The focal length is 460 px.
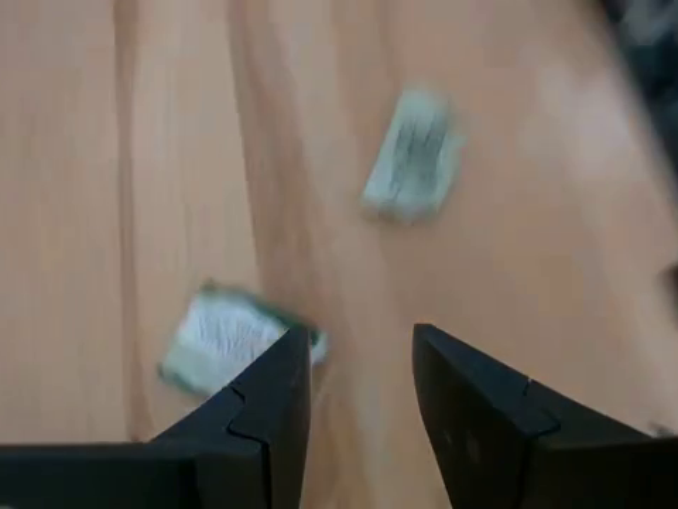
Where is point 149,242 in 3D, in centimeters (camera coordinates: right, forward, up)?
(-6.7, 15.8, 0.4)

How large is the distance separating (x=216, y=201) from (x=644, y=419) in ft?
0.576

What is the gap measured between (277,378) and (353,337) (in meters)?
0.085

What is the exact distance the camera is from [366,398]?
154mm

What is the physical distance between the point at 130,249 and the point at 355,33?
136 mm

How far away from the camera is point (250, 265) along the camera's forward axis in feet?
0.532

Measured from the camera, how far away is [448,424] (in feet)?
0.279

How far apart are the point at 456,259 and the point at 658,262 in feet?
0.293

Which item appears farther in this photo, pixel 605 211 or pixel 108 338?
pixel 605 211

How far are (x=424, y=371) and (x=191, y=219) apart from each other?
0.343 ft

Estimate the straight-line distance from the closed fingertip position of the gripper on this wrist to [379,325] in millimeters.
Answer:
55

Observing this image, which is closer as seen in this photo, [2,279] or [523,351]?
[2,279]

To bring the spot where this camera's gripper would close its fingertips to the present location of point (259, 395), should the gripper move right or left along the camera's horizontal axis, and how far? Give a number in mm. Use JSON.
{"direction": "left", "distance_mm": 17}

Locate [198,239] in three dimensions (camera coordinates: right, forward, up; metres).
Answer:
(-0.051, 0.162, 0.005)

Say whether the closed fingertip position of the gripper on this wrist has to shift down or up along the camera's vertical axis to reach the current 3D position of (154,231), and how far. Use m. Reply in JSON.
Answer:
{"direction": "up", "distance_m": 0.029}

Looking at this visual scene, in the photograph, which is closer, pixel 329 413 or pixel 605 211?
pixel 329 413

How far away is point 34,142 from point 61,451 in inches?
6.60

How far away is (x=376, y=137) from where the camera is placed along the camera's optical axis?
0.622ft

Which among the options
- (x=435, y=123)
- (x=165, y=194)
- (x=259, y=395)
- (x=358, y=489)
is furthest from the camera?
(x=435, y=123)

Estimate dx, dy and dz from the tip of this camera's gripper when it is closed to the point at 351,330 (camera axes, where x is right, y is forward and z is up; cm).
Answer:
(0.0, 5.1, -0.6)

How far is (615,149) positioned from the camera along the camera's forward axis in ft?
0.695

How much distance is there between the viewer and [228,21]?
19.7 cm

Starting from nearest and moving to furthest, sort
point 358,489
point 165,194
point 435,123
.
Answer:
point 358,489 → point 165,194 → point 435,123

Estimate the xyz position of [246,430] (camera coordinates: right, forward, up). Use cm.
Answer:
(-1.2, 6.0, -2.3)

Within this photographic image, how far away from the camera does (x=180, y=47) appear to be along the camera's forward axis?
7.40 inches

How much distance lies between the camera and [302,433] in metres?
0.089

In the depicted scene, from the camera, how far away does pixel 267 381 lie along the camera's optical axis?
0.075 meters
